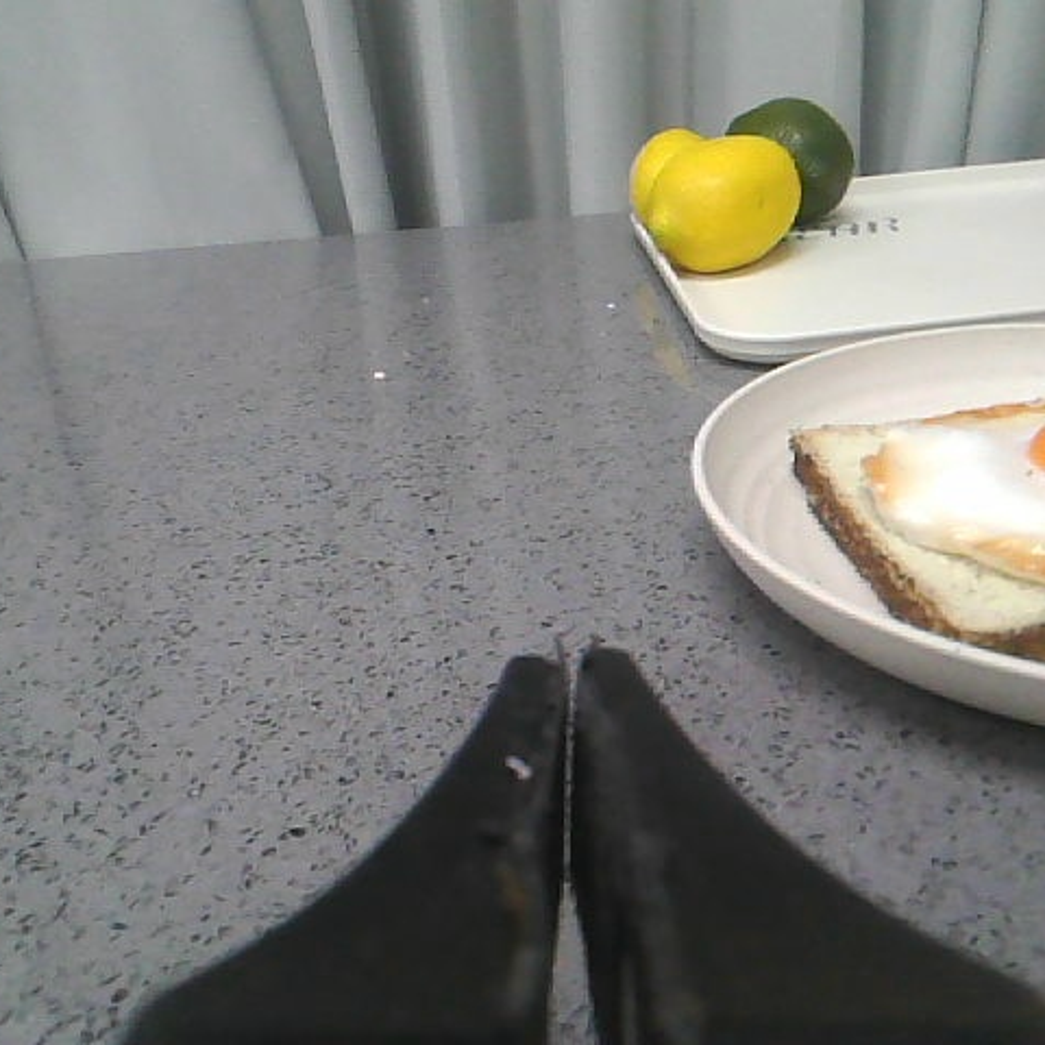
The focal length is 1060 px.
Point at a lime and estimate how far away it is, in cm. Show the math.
Pixel: (800, 125)
Edge pixels: (765, 103), (840, 201)
Size in pixels = √((840 - 765)² + (201 - 103)²) = 123 px
Real size ≈ 6.8 cm
Depth = focal length · real size / size in pixels = 1060 · 6.8 / 123 = 58.6 cm
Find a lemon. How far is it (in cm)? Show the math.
Pixel: (643, 173)
Edge pixels: (631, 200), (682, 129)
Size in pixels = √((682 - 631)² + (200 - 129)²) = 87 px
Real size ≈ 5.0 cm
Depth = focal length · real size / size in pixels = 1060 · 5.0 / 87 = 60.9 cm
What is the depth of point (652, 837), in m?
0.078
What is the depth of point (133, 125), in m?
0.652
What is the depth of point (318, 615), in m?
0.281
